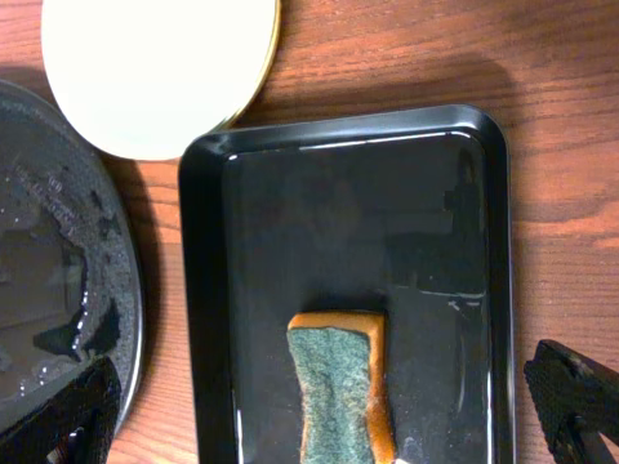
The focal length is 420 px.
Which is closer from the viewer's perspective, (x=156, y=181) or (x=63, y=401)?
(x=63, y=401)

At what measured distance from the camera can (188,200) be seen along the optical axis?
10.66 inches

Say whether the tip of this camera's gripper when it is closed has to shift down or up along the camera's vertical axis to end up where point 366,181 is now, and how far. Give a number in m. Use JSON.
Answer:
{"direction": "up", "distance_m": 0.066}

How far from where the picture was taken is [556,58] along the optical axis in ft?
0.73

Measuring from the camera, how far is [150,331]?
1.070ft

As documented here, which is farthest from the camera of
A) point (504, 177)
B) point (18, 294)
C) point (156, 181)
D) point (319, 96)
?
point (18, 294)

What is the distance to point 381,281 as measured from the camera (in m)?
0.26

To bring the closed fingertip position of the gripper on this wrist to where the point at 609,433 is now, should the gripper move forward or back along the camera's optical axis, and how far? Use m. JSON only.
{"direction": "back", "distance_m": 0.030}

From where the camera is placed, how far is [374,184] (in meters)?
0.26

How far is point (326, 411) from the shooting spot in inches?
9.74

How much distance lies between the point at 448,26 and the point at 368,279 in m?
0.16

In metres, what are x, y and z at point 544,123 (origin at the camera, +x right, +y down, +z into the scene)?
(0.129, -0.060, 0.227)

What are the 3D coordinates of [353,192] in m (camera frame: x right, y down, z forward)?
(0.028, -0.025, 0.263)

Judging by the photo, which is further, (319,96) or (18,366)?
(18,366)

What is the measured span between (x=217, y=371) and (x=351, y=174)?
0.534 feet

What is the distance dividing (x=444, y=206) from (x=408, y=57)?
9.2 cm

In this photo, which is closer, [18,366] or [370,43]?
[370,43]

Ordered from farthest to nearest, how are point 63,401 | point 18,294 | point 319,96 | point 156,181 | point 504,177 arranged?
point 18,294, point 156,181, point 319,96, point 504,177, point 63,401

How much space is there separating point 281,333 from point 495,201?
159mm

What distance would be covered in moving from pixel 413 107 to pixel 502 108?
0.05 meters

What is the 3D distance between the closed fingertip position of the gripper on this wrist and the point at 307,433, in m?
0.18

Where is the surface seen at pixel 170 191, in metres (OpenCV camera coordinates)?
(-0.103, -0.030, 0.311)

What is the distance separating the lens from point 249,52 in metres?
0.27

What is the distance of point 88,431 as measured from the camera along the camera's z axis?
87mm

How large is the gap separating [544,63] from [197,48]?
21.8cm

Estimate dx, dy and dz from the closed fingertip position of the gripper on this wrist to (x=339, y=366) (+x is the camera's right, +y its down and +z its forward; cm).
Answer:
(1.7, 4.4, 14.8)

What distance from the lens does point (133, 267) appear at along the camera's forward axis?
12.20 inches
